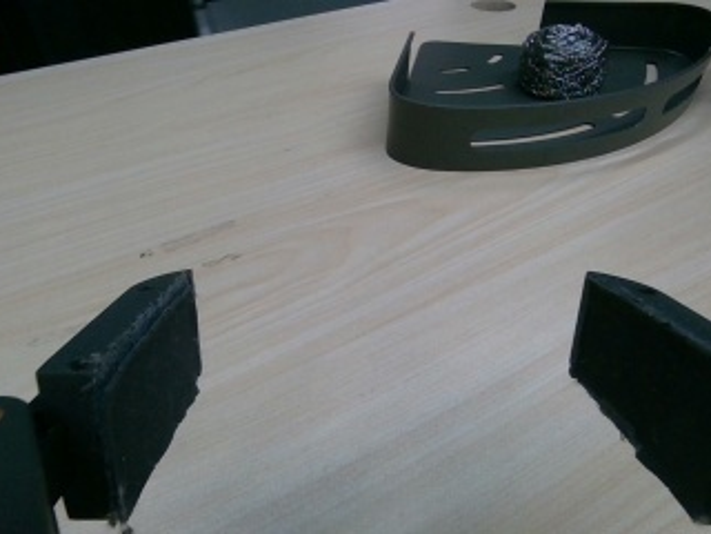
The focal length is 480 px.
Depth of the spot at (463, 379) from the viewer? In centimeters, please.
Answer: 18.4 cm
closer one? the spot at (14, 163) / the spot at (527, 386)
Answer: The spot at (527, 386)
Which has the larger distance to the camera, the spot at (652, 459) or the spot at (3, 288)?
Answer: The spot at (3, 288)
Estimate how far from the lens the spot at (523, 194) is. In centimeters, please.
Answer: 27.0 cm
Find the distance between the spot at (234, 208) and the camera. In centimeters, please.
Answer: 26.5 cm
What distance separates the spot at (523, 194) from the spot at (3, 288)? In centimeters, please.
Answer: 26.9 cm
